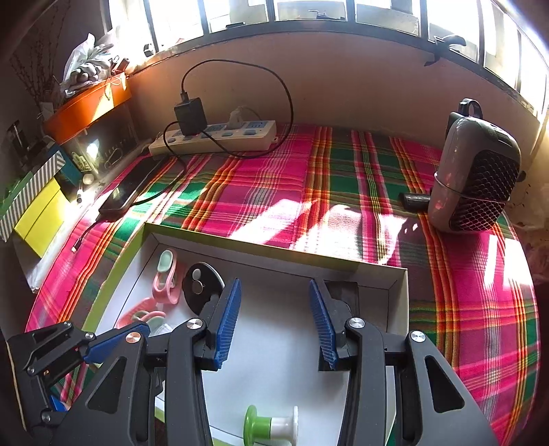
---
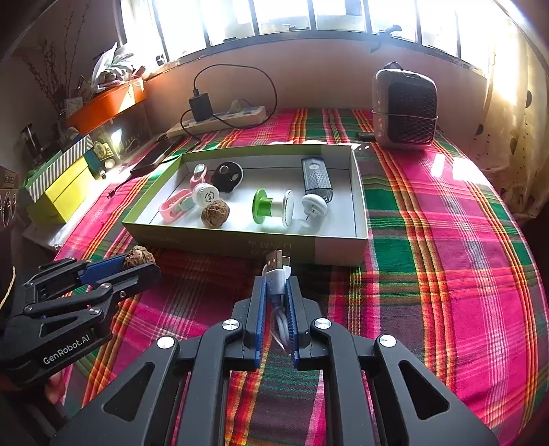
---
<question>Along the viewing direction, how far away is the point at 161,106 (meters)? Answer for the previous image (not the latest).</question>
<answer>~0.403 m</answer>
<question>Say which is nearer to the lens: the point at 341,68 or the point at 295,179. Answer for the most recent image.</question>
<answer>the point at 295,179</answer>
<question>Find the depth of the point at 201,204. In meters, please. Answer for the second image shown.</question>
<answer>~0.225 m</answer>
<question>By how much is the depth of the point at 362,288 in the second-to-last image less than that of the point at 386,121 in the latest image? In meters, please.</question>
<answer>0.090 m</answer>
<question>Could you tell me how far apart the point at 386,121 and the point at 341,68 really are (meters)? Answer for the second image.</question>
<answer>~0.272 m</answer>
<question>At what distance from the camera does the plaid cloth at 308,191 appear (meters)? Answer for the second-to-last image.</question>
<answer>~0.246 m</answer>
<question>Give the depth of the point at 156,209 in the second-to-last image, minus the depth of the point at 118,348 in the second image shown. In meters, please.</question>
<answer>0.127 m</answer>
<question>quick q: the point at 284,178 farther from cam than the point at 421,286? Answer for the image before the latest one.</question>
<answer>yes</answer>
